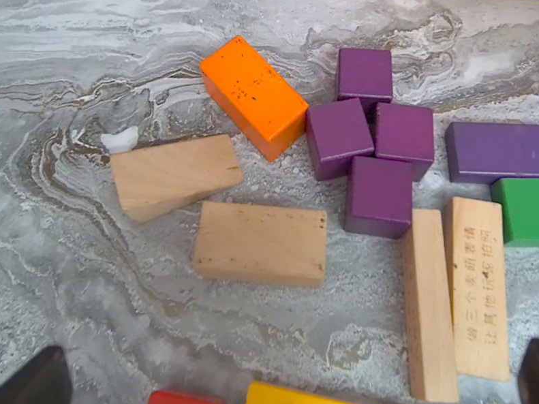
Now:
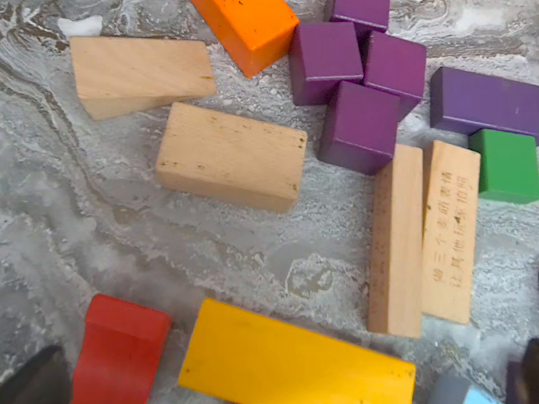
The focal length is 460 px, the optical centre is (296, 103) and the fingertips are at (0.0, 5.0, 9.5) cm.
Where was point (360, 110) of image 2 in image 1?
[374, 182]
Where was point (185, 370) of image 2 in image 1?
out of view
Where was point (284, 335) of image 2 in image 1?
out of view
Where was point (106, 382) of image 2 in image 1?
out of view
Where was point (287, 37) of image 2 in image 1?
[300, 120]
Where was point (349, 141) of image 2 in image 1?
[367, 214]
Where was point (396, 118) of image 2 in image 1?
[410, 183]
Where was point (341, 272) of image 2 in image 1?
[379, 340]
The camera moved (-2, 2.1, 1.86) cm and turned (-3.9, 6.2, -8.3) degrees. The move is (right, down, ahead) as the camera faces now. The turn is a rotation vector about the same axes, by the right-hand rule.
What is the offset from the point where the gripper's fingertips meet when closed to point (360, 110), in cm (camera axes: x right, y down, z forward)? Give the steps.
In image 1: (374, 182)
Lens distortion: small
With the camera's turn undone = (374, 182) rotated by (3.9, -6.2, 8.3) degrees = (313, 156)
Shift in x = 313 - 360 = -47 px
Pixels from centre = 313 - 296 = 17 px
Depth = (focal length * move right - pixels from centre * move ahead) / shift = (460 * (-2) - 17 * 1.86) / (-47) = (-920 - 31.62) / (-47) = -951.62 / (-47) = 20.2 cm
Right of the camera = (x - centre x) * depth / focal length = (360 - 296) * 20.2 / 460 = 2.8 cm
Down from the camera = (y - centre y) * depth / focal length = (110 - 103) * 20.2 / 460 = 0.3 cm
Offset = (right, down, depth) - fingertips = (2.8, 0.3, 20.2) - (0.0, 5.0, 9.5) = (2.8, -4.7, 10.7) cm
Between the fingers? no
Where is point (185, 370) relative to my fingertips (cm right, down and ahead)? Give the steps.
In image 1: out of view, so can't triangulate
Estimated depth ≈ 17.2 cm
Right of the camera ≈ -4.2 cm
Down from the camera ≈ 9.4 cm
Offset = (right, down, depth) - fingertips = (-4.2, 9.4, 17.2) - (0.0, 5.0, 9.5) = (-4.2, 4.4, 7.7) cm
Between the fingers? no
